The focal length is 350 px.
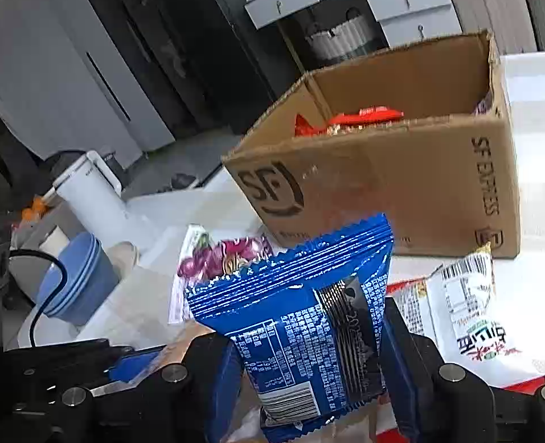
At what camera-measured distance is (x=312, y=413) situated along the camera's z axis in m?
0.11

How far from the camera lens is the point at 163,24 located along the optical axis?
212.1 centimetres

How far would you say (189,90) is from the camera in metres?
2.54

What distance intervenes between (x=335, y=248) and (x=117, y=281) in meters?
0.58

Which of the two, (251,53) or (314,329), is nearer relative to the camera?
(314,329)

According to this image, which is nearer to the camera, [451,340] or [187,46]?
[451,340]

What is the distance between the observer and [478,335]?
13.7cm

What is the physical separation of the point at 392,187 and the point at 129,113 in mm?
3529

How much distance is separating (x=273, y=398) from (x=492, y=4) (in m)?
1.54

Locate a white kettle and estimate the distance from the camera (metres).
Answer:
(96, 198), 0.951 metres

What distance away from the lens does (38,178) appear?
6.940 ft

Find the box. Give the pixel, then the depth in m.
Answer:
[409, 181], 0.188 m

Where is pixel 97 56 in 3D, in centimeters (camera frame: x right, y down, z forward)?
(-174.4, -157.5, 281.4)

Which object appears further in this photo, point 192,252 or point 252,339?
point 192,252

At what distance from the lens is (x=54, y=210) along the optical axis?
3.834 feet

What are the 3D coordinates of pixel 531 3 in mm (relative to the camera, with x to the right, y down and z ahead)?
(982, -868, 880)

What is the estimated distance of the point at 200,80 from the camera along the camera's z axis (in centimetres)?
236.3

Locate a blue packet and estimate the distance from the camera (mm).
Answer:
[312, 329], 99 mm

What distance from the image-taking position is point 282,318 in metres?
0.10
